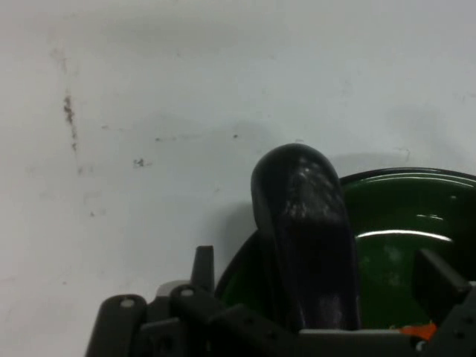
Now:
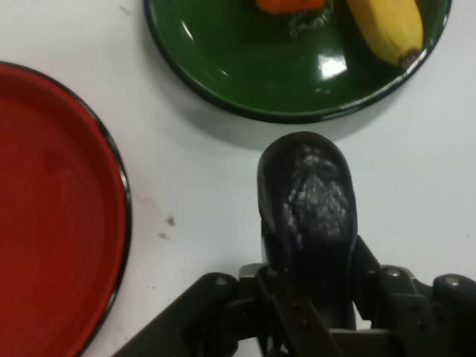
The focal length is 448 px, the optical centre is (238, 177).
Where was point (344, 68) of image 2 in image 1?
out of view
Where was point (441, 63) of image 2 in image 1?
out of view
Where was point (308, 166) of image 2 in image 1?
moved
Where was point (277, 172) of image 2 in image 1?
moved
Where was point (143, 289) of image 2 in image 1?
out of view
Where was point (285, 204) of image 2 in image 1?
moved
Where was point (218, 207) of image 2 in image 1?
out of view
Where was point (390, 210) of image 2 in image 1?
out of view
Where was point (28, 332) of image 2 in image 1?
out of view
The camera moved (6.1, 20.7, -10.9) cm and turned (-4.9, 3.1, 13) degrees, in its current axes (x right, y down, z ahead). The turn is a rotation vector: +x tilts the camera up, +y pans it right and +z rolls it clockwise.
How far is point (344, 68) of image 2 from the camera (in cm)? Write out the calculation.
Match in image 1: out of view, so can't triangulate
Depth: about 33.8 cm
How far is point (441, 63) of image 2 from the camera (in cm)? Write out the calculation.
Match in image 1: out of view, so can't triangulate
Depth: about 34.7 cm
